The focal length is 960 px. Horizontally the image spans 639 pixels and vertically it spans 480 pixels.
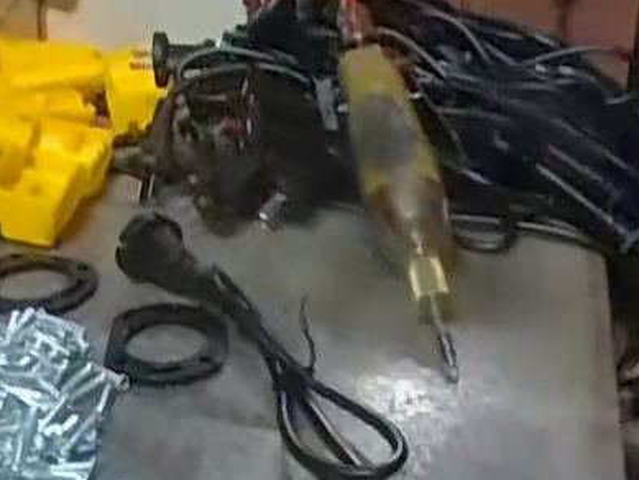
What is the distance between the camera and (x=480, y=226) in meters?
0.515

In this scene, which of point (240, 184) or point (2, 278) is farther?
point (240, 184)

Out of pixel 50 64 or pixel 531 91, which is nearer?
pixel 531 91

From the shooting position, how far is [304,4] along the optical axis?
60.2 centimetres

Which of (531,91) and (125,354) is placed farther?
(531,91)

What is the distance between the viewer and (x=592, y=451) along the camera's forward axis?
35.6 cm

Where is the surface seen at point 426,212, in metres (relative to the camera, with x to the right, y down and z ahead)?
(0.050, -0.013, 0.446)

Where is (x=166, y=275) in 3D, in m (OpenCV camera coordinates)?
(-0.070, 0.016, 0.443)

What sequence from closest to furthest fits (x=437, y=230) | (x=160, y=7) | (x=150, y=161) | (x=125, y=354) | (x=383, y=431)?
(x=383, y=431) < (x=125, y=354) < (x=437, y=230) < (x=150, y=161) < (x=160, y=7)

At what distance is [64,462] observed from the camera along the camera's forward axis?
33.7cm

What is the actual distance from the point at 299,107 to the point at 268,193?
4.9 centimetres

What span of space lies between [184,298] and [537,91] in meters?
0.251

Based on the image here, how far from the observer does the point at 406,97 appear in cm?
49.7

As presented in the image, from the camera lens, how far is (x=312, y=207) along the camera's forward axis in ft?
1.666

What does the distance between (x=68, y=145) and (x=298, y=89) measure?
0.457ft

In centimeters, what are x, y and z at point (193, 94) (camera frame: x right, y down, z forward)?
(-7.3, -8.4, 55.9)

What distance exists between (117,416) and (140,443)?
0.056ft

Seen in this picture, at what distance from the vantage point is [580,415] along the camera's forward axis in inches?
14.88

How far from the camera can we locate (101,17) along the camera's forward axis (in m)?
0.720

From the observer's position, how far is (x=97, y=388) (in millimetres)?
380

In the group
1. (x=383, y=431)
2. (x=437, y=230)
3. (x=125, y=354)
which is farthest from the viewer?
(x=437, y=230)

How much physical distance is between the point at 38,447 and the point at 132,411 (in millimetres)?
42

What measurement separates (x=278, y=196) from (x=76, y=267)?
111 millimetres
